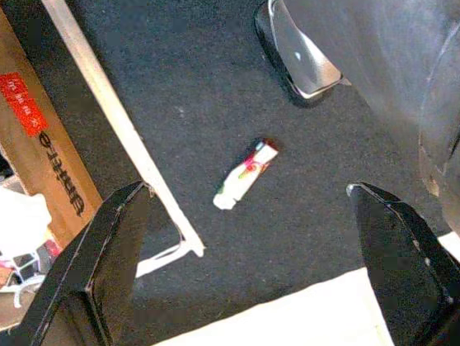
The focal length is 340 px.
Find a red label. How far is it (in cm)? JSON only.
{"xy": [21, 103], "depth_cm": 49.6}
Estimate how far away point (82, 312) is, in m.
0.067
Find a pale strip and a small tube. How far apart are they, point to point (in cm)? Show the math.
Pale strip: at (110, 119), depth ≈ 60.6 cm
Small tube: at (246, 174), depth ≈ 61.4 cm
Difference across the image ≈ 26.2 cm
Depth difference = 61.4 − 60.6 = 0.8 cm
Distance = √(difference across the image² + depth difference²) = √(26.2² + 0.8²) = 26.2 cm
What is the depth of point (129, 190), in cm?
9.8
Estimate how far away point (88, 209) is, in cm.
59.1
